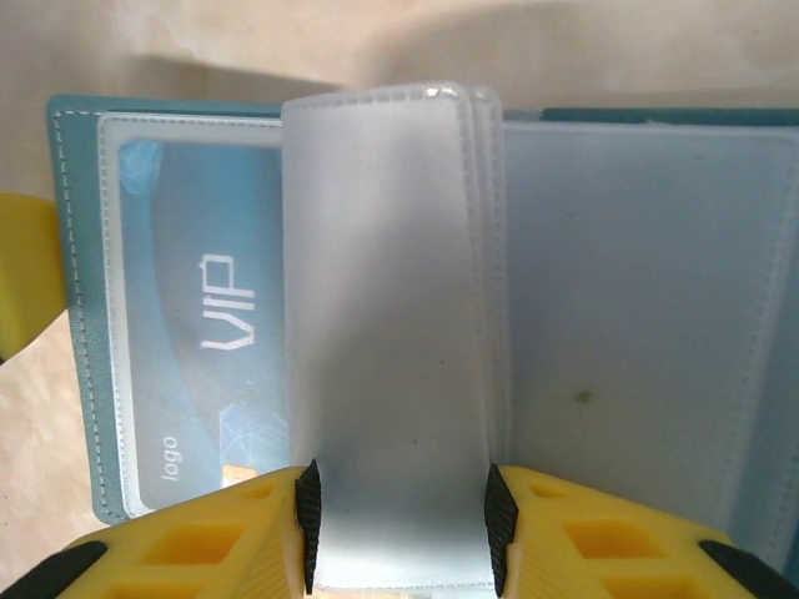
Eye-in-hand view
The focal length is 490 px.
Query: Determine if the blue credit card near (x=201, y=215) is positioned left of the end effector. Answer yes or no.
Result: yes
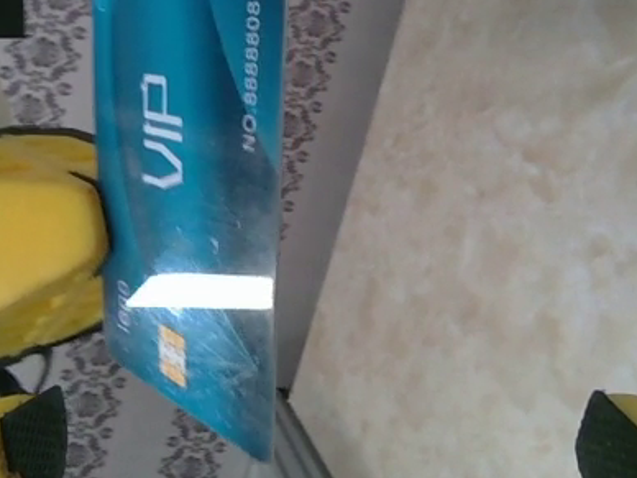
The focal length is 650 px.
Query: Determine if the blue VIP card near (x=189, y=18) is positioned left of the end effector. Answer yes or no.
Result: yes
